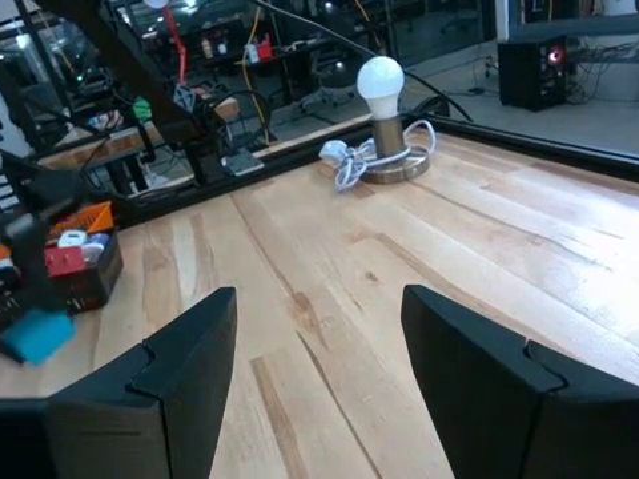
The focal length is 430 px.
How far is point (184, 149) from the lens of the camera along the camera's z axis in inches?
26.26

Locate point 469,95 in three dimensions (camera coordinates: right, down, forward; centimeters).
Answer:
(132.7, -128.9, 396.2)

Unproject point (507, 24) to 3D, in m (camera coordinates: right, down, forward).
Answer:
(1.521, -1.745, 3.608)

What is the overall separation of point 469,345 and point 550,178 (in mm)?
480

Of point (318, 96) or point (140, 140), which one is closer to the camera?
point (140, 140)

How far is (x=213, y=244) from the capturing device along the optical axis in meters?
0.539

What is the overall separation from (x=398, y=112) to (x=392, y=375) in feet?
1.396

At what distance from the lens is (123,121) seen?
1570 millimetres

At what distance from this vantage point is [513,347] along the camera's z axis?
7.4 centimetres

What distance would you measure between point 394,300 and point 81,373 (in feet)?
0.907

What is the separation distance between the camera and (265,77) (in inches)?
156.04

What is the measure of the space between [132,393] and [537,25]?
407.8 cm

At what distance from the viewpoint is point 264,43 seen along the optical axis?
3759 millimetres

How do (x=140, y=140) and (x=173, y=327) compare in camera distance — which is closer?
(x=173, y=327)

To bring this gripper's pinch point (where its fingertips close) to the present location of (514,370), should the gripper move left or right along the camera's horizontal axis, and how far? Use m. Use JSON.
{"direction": "right", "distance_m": 0.026}

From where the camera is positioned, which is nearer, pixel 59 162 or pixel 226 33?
pixel 59 162

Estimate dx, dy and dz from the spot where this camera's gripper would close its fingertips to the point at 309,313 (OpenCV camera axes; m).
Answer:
(-0.012, 0.045, 0.263)

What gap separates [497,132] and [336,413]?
19.41 inches

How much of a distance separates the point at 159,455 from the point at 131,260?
0.547m

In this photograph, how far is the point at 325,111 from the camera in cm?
416.7

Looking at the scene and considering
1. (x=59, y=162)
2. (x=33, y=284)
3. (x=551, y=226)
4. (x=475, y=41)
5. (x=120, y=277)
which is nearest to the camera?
(x=33, y=284)

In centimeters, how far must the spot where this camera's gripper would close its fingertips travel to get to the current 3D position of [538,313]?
25.6

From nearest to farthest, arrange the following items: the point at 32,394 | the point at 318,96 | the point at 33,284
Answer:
the point at 33,284 → the point at 32,394 → the point at 318,96

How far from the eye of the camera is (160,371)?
0.065 m

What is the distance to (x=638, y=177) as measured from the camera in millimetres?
440

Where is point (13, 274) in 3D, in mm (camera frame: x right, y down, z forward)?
(-310, 36, 417)

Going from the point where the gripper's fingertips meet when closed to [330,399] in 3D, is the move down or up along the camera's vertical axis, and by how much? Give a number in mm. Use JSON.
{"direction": "down", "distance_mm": 87}
